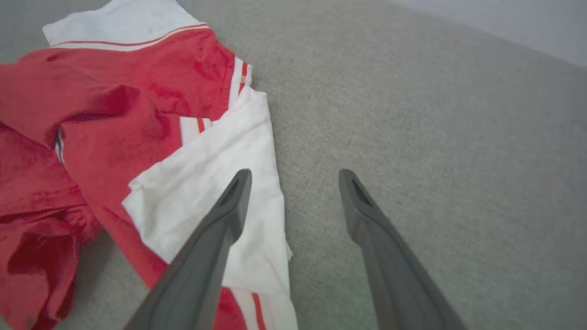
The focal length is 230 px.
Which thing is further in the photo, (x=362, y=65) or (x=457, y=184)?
(x=362, y=65)

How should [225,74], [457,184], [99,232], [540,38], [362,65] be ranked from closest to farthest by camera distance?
1. [99,232]
2. [457,184]
3. [225,74]
4. [362,65]
5. [540,38]

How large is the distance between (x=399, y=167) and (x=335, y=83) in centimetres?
8.6

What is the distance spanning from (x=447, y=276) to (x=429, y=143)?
0.090m

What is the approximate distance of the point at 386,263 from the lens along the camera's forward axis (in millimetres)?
65

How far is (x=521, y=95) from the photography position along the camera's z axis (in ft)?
0.640

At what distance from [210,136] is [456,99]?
0.657ft

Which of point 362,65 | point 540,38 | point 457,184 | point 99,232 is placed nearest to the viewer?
point 99,232

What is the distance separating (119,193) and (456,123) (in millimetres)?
237

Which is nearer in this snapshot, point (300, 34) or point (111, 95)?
point (111, 95)

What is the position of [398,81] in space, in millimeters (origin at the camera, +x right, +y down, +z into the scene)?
(92, -71, 194)

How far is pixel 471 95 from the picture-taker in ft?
0.623

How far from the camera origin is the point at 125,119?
0.141 metres

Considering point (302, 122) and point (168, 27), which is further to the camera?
point (168, 27)

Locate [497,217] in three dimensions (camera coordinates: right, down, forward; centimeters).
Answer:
(13.5, 3.5, 14.3)

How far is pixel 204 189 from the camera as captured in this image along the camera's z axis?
132 millimetres

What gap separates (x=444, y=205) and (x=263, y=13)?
0.251 metres

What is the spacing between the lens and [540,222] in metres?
0.142

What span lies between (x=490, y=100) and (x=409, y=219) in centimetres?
14.1

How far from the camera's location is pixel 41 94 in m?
0.143

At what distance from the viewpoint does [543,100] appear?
19.3 cm

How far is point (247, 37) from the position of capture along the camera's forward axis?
218mm

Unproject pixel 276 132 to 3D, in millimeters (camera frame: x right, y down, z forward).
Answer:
(-12, -23, 166)
